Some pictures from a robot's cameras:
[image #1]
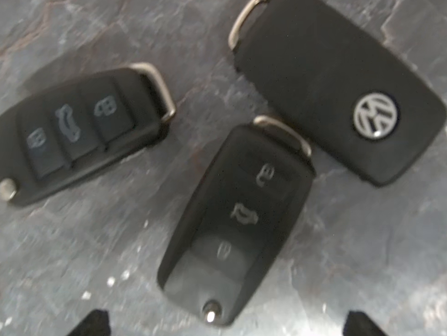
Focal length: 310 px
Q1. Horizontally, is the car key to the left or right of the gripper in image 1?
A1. left

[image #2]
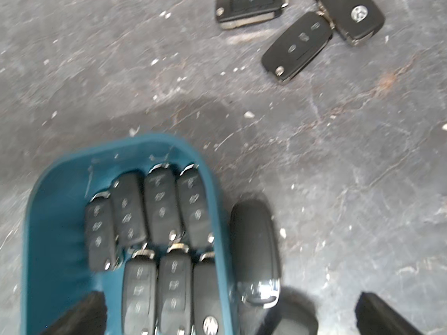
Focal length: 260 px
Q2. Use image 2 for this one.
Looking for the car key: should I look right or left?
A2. right

